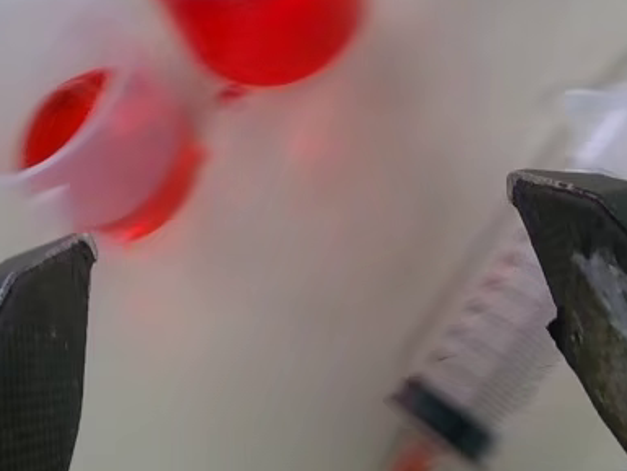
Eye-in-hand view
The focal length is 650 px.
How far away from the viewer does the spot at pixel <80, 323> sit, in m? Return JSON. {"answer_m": 0.092}
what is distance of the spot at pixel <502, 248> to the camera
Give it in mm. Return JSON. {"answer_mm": 223}
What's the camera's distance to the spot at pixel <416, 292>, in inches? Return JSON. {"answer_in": 8.7}
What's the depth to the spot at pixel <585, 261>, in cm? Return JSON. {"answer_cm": 8.3}
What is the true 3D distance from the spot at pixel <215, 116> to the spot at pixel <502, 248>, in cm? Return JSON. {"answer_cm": 11.5}
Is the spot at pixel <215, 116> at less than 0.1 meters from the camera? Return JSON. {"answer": false}
